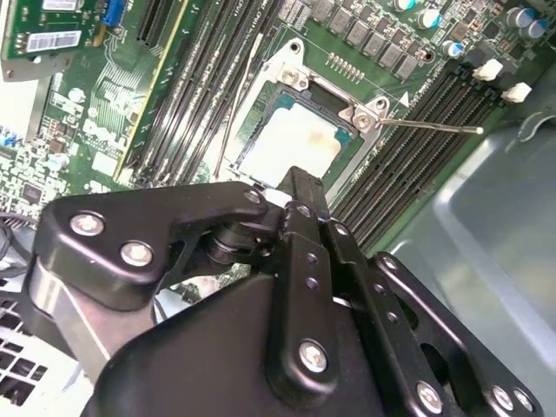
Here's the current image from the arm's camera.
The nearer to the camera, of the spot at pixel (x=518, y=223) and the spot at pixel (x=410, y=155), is the spot at pixel (x=518, y=223).
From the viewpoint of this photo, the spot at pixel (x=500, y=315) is 14 cm away.
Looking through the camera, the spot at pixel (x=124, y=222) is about 7 cm away.
